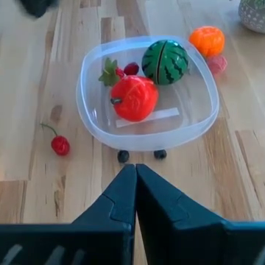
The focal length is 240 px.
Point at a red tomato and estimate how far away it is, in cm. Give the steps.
Location: (134, 97)
Endpoints: (117, 114), (150, 80)
Size in pixels = sqrt((150 - 117)^2 + (114 - 80)^2) = 47 px
Real size ≈ 6.1 cm
Depth = focal length * real size / size in pixels = 240 * 6.1 / 47 = 31.1 cm
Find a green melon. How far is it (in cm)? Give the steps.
Location: (163, 57)
Endpoints: (149, 46), (181, 78)
Size in pixels = sqrt((181 - 149)^2 + (78 - 46)^2) = 45 px
Real size ≈ 6.3 cm
Depth = focal length * real size / size in pixels = 240 * 6.3 / 45 = 33.6 cm
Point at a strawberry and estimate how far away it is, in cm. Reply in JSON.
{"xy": [112, 73], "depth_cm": 35.1}
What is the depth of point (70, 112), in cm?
35.0
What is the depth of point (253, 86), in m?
0.35
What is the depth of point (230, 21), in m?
0.44
